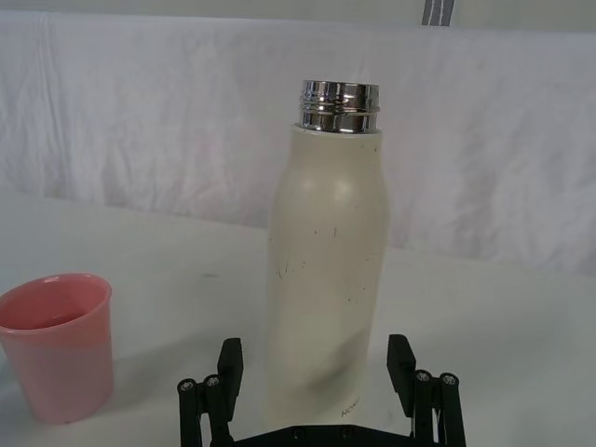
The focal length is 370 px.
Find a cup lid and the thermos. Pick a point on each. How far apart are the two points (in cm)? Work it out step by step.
Cup lid: pixel (58, 343), depth ≈ 21.6 cm
Thermos: pixel (326, 255), depth ≈ 18.5 cm
Difference in the image plane ≈ 16.7 cm
Depth difference = 21.6 - 18.5 = 3.1 cm
Straight-line distance = sqrt(difference in the image plane^2 + depth difference^2) = sqrt(16.7^2 + 3.1^2) = 17.0 cm
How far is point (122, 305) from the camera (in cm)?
38.1
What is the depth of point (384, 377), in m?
0.31
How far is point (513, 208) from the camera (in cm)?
56.0
